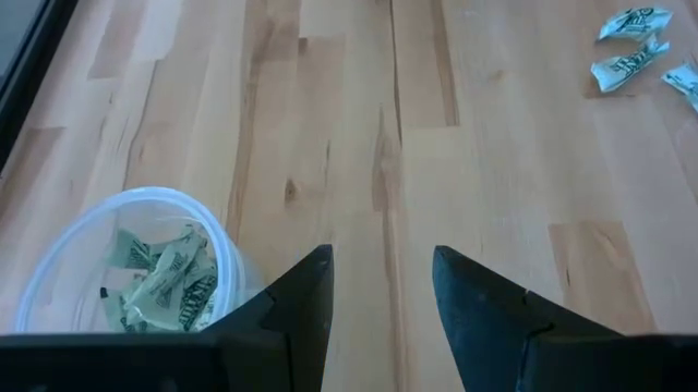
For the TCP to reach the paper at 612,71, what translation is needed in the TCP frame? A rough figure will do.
0.17 meters to the right / 0.06 meters up / 0.16 meters forward
